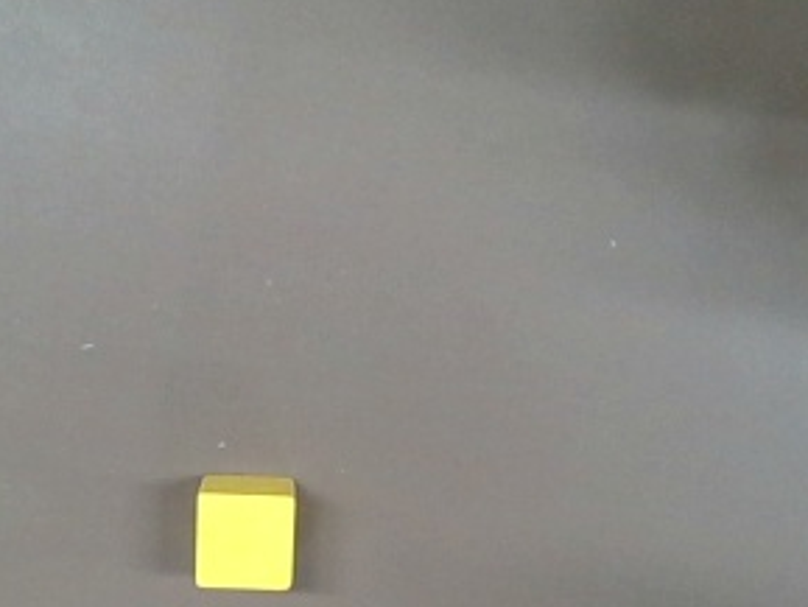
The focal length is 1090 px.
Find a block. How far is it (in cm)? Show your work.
Location: (244, 530)
Edges: (194, 532), (300, 532)
Span in the image = 300 - 194 = 106 px
Actual span ≈ 5.4 cm
Depth = focal length * actual span / span in the image = 1090 * 5.4 / 106 = 55.5 cm
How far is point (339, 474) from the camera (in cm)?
59.9
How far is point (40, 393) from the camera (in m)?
0.594
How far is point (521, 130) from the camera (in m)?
0.567
